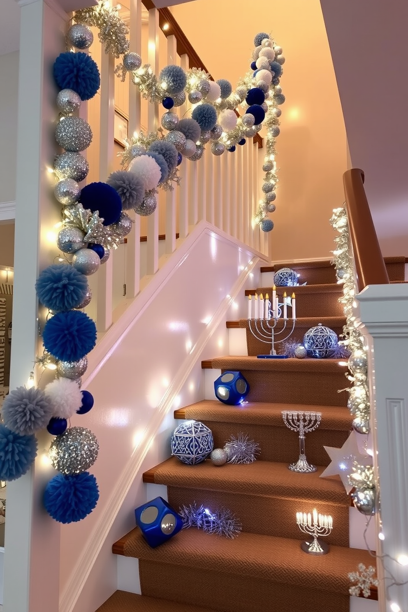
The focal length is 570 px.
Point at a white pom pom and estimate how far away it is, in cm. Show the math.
Position in the image: (63, 397)
Endpoints: (58, 378), (70, 417)
Span in pixels = sqrt((70 - 58)^2 + (417 - 378)^2) = 41 px
Actual span ≈ 9.5 cm
Depth = focal length * actual span / span in pixels = 570 * 9.5 / 41 = 132.1 cm
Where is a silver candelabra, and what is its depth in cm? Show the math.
Position in the image: (301, 428)
Endpoints: (301, 411), (303, 473)
Span in pixels = sqrt((303 - 301)^2 + (473 - 411)^2) = 62 px
Actual span ≈ 20.5 cm
Depth = focal length * actual span / span in pixels = 570 * 20.5 / 62 = 188.5 cm
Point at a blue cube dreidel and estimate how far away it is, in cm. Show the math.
Position in the image: (158, 521)
Endpoints: (146, 503), (169, 539)
Span in pixels = sqrt((169 - 146)^2 + (539 - 503)^2) = 43 px
Actual span ≈ 12.8 cm
Depth = focal length * actual span / span in pixels = 570 * 12.8 / 43 = 169.7 cm
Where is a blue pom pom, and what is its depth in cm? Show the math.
Position in the image: (71, 497)
Endpoints: (46, 510), (96, 483)
Span in pixels = sqrt((96 - 46)^2 + (510 - 483)^2) = 57 px
Actual span ≈ 13.3 cm
Depth = focal length * actual span / span in pixels = 570 * 13.3 / 57 = 133.0 cm
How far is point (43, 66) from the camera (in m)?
1.387
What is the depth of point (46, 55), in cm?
139.6
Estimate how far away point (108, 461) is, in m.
1.724
